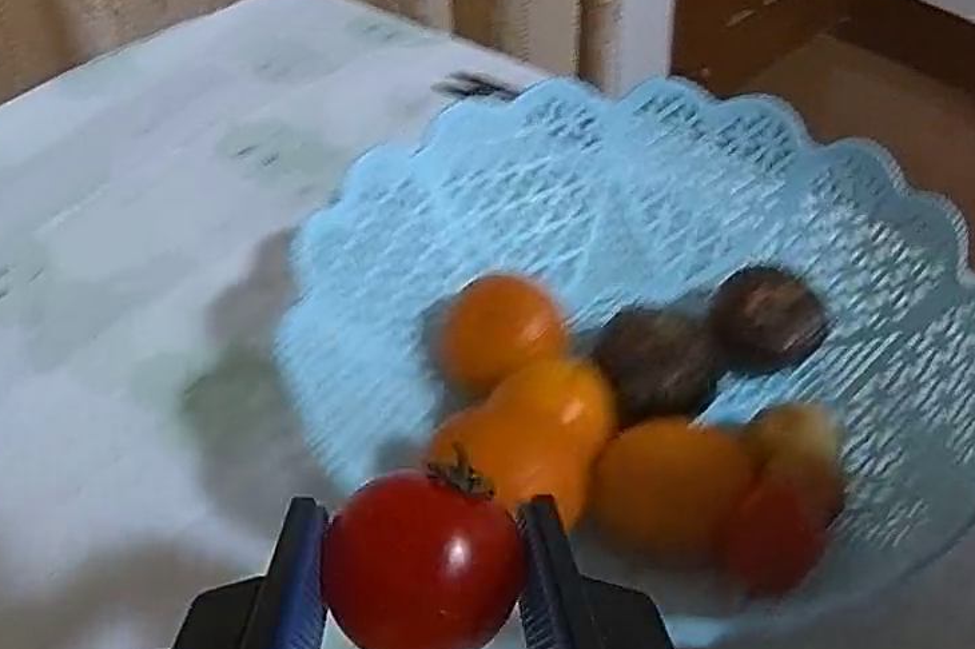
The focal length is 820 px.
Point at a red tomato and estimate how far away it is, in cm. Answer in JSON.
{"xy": [418, 565], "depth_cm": 10.8}
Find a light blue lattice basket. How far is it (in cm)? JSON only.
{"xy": [641, 198], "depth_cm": 30.3}
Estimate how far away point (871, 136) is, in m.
1.717
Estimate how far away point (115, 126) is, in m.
0.416
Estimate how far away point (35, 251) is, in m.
0.344
